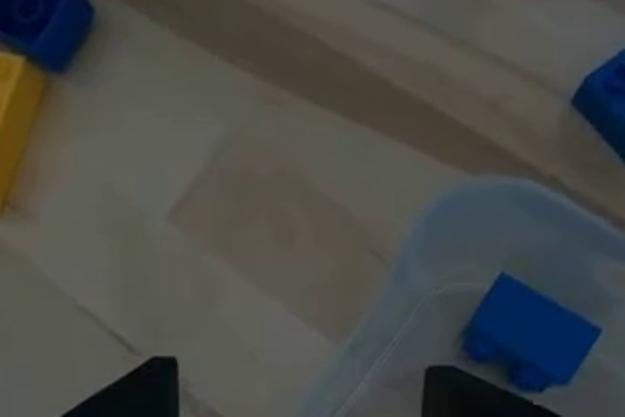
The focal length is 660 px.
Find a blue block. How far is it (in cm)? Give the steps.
Location: (530, 332)
Opposite edges: (477, 309), (577, 368)
Size in pixels = √((577 − 477)² + (368 − 309)²) = 116 px
Physical size ≈ 3.2 cm
Distance from the camera = focal length × physical size ÷ size in pixels = 660 × 3.2 ÷ 116 = 18.2 cm
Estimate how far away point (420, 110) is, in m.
0.246
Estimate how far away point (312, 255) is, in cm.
24.5
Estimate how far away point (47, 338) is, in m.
0.263
